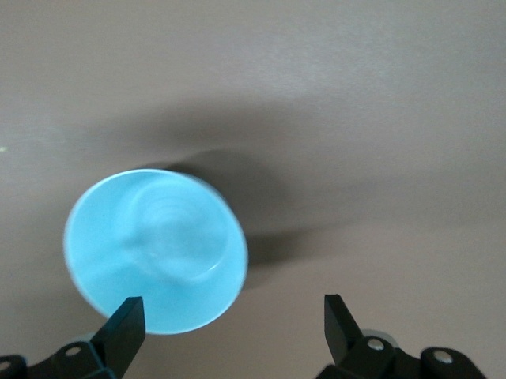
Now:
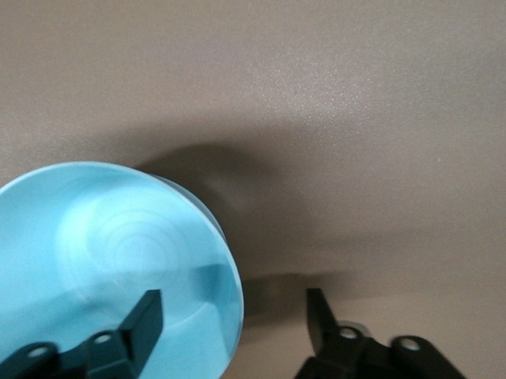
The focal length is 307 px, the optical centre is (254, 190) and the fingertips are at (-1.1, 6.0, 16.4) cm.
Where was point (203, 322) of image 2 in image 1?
[219, 272]
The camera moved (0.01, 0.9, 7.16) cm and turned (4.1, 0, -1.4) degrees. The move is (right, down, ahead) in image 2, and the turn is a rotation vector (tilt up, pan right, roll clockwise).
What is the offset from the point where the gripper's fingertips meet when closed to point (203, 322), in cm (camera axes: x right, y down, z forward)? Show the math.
Same point in image 1: (219, 272)
Lens distortion: small
With the camera's turn undone = (219, 272) rotated by (-4.1, 0, 1.4) degrees = (216, 295)
Disparity in y = 295 - 322 = -27 px
Pixels from centre = 295 - 190 = 105 px
Depth = (focal length · move down - pixels from centre · move ahead) / disparity = (307 · 0.9 - 105 · 7.16) / (-27) = (276.3 - 751.8) / (-27) = -475.5 / (-27) = 17.6 cm
Right of the camera = (x - centre x) · depth / focal length = (203 - 254) · 17.6 / 307 = -2.9 cm
Down from the camera = (y - centre y) · depth / focal length = (322 - 190) · 17.6 / 307 = 7.6 cm
From the fingertips = (right, down, depth) - fingertips = (-2.9, 7.6, 17.6) - (-1.1, 6.0, 16.4) = (-1.8, 1.6, 1.2) cm
Between the fingers? maybe
